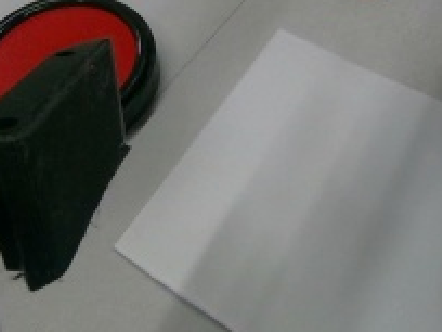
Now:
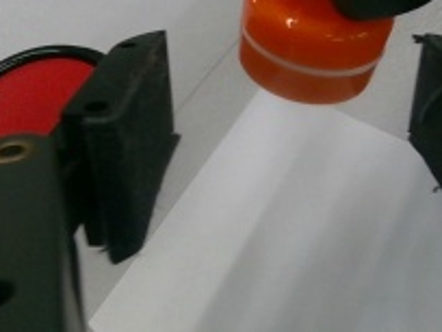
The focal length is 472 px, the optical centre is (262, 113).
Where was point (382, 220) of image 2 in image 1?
[388, 156]
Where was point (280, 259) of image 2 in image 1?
[294, 189]
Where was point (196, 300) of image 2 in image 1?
[215, 225]
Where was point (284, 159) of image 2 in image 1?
[296, 102]
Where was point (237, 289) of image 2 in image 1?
[254, 216]
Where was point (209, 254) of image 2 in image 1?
[226, 185]
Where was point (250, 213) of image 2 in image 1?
[264, 149]
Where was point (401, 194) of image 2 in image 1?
[406, 133]
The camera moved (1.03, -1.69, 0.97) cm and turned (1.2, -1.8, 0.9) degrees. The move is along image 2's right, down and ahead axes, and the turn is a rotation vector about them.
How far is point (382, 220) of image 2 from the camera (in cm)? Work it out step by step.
Match in image 1: (388, 156)
Lens distortion: small
Corrected for the turn = (388, 156) rotated by (-1.2, 1.8, -0.9) degrees = (405, 164)
Parallax in y = 164 − 220 = -56 px
Pixels from centre = 164 − 113 = 51 px
Depth = (focal length × move down − pixels from centre × move ahead) / parallax = (472 × (-1.69) − 51 × 0.97) / (-56) = (-797.68 − 49.47) / (-56) = -847.15 / (-56) = 15.1 cm
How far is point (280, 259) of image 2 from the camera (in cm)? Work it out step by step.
Match in image 1: (294, 189)
Lens distortion: small
Corrected for the turn = (294, 189) rotated by (-1.2, 1.8, -0.9) degrees = (310, 199)
Parallax in y = 199 − 259 = -60 px
Pixels from centre = 199 − 113 = 86 px
Depth = (focal length × move down − pixels from centre × move ahead) / parallax = (472 × (-1.69) − 86 × 0.97) / (-60) = (-797.68 − 83.42) / (-60) = -881.1 / (-60) = 14.7 cm
